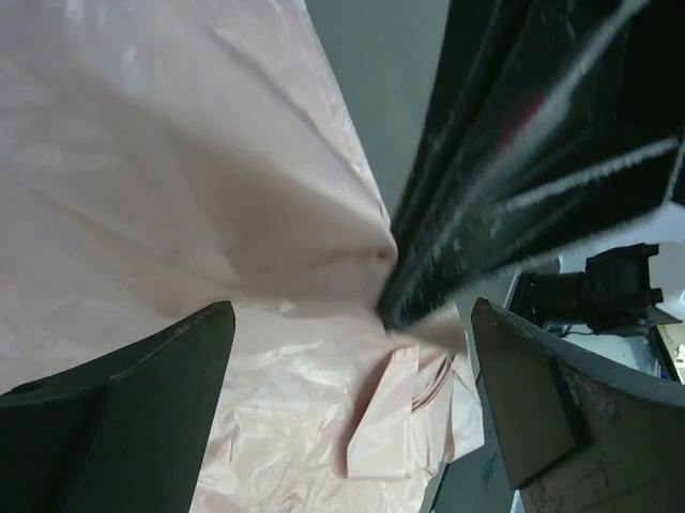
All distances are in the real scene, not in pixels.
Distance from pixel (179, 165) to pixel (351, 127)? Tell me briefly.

Close to 15.5 cm.

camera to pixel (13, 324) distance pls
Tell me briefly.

I'd estimate 18.1 cm.

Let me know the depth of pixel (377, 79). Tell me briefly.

37.9 cm, roughly.

